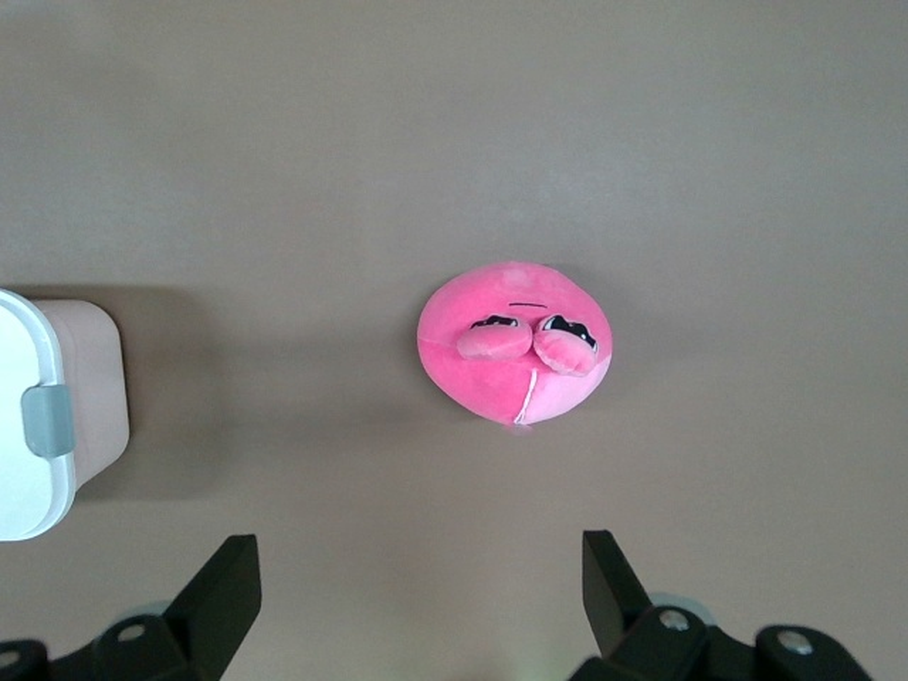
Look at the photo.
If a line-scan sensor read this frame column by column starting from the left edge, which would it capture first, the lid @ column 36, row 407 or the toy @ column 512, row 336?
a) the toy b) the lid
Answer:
b
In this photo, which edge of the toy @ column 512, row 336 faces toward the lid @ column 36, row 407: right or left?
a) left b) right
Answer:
a
